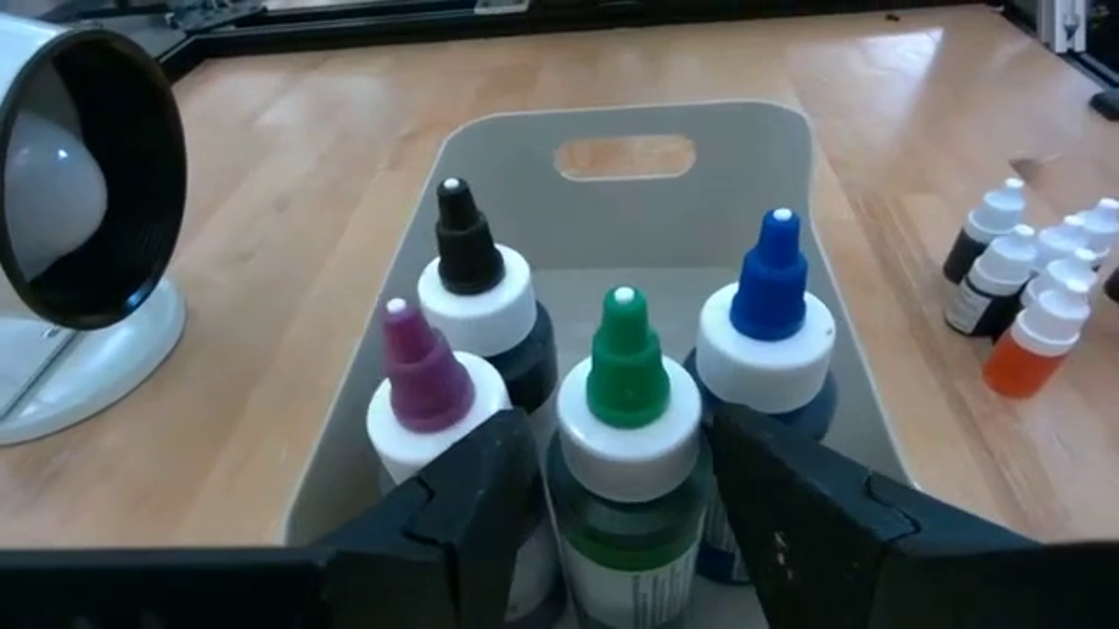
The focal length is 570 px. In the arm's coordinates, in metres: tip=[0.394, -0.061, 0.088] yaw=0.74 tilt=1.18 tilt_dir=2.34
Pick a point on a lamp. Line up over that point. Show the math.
Lamp: pixel (88, 175)
Where the gripper would land: (616, 419)
Gap right in the image ≈ -0.196 m
Gap up in the image ≈ 0.130 m
Image right, in the arm's axes = (cos(yaw), sin(yaw)) = (cos(0.74), sin(0.74)) = (0.738, 0.674)
Image up, in the arm's axes = (-sin(yaw), cos(yaw)) = (-0.674, 0.738)
Move = gap right × image right + gap up × image up = -0.196 × (0.738, 0.674) + 0.130 × (-0.674, 0.738) = (-0.232, -0.036) m
Goal = tip + move = (0.394, -0.061) + (-0.232, -0.036) = (0.162, -0.097) m
Length of the move = √((-0.232)² + (-0.036)²) = 0.235 m
Lined up before moving (within 0.02 m)? 0.235 ≥ 0.02, so no
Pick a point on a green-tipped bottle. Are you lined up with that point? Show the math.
Green-tipped bottle: pixel (625, 411)
Where the gripper would land: (616, 419)
Gap right in the image ≈ 0.002 m
Gap up in the image ≈ -0.006 m
Image right, in the arm's axes = (cos(yaw), sin(yaw)) = (cos(0.74), sin(0.74)) = (0.738, 0.674)
Image up, in the arm's axes = (-sin(yaw), cos(yaw)) = (-0.674, 0.738)
Move = gap right × image right + gap up × image up = 0.002 × (0.738, 0.674) + (-0.006) × (-0.674, 0.738) = (0.006, -0.003) m
Goal = tip + move = (0.394, -0.061) + (0.006, -0.003) = (0.400, -0.064) m
Length of the move = √(0.006² + (-0.003)²) = 0.007 m
Lined up (within 0.02 m)? 0.007 < 0.02, so yes
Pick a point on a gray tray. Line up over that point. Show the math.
Gray tray: pixel (630, 130)
Where the gripper would land: (616, 419)
Gap right in the image ≈ 0.016 m
Gap up in the image ≈ 0.154 m
Image right, in the arm's axes = (cos(yaw), sin(yaw)) = (cos(0.74), sin(0.74)) = (0.738, 0.674)
Image up, in the arm's axes = (-sin(yaw), cos(yaw)) = (-0.674, 0.738)
Move = gap right × image right + gap up × image up = 0.016 × (0.738, 0.674) + 0.154 × (-0.674, 0.738) = (-0.092, 0.124) m
Goal = tip + move = (0.394, -0.061) + (-0.092, 0.124) = (0.302, 0.063) m
Length of the move = √((-0.092)² + 0.124²) = 0.154 m
Lined up before moving (within 0.02 m)? 0.154 ≥ 0.02, so no
